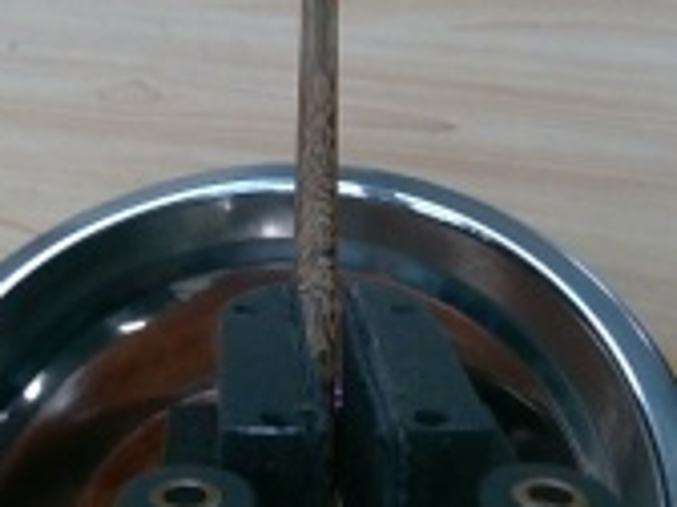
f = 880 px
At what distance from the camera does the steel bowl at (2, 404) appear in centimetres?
16.2 cm
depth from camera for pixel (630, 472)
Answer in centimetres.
13.9 cm
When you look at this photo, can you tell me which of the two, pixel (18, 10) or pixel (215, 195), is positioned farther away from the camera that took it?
pixel (18, 10)
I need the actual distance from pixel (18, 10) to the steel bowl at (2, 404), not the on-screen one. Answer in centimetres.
20.1 cm
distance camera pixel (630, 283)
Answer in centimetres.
21.8 cm
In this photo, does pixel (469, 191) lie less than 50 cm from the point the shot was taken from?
yes
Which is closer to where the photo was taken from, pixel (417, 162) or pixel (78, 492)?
pixel (78, 492)
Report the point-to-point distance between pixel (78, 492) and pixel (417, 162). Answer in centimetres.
13.3 cm
